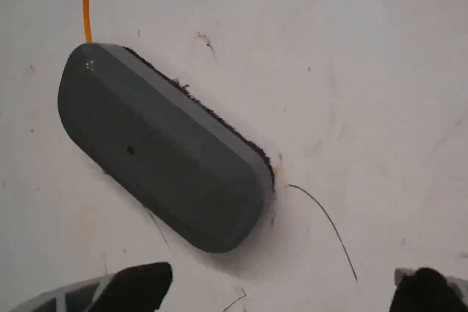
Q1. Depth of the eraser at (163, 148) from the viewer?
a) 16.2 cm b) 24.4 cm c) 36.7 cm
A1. a

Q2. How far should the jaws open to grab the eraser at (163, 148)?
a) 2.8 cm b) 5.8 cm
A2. b

